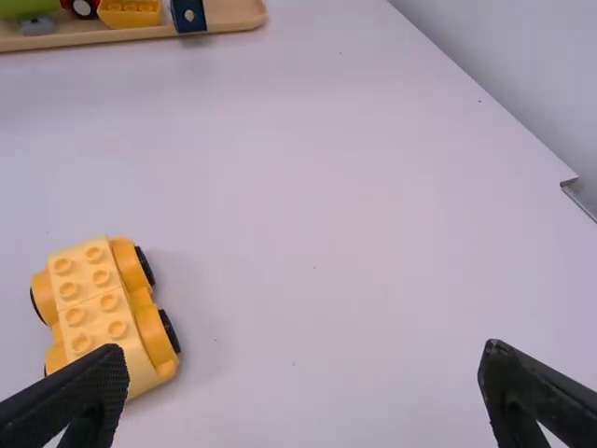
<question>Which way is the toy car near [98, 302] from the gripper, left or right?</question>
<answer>left</answer>
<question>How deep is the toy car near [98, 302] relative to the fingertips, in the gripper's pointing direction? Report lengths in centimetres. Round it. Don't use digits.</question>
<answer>eight centimetres</answer>
